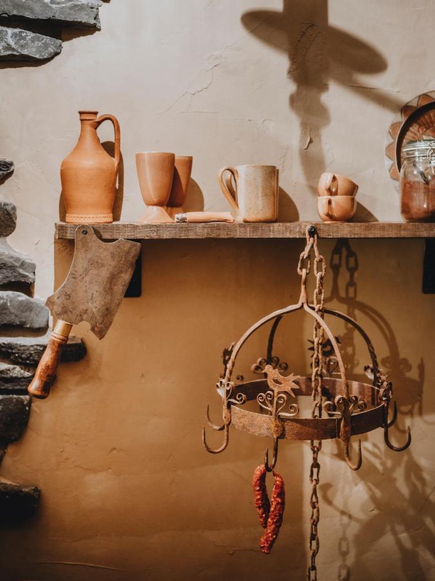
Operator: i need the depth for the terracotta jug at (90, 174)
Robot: 1.58 m
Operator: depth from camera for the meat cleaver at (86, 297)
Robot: 1.56 m
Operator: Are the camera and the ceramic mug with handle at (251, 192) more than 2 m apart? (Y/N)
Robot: N
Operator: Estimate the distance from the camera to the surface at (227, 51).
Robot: 1.71 m
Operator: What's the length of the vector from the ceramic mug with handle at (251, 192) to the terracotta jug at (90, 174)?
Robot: 0.29 m
